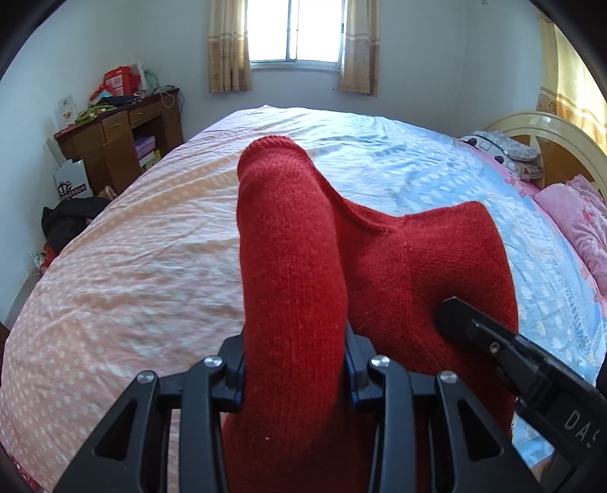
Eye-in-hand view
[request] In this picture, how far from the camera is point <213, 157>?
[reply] roughly 47.9 centimeters
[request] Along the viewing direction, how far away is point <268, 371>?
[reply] roughly 7.4 centimeters
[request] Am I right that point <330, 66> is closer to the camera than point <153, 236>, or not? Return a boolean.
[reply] false
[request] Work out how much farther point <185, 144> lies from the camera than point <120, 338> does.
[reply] roughly 46.1 centimeters
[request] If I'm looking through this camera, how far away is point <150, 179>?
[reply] roughly 42.7 centimeters
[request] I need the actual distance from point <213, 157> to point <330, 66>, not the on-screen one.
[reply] roughly 187.0 centimeters
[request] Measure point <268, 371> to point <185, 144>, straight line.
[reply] roughly 78.6 centimeters
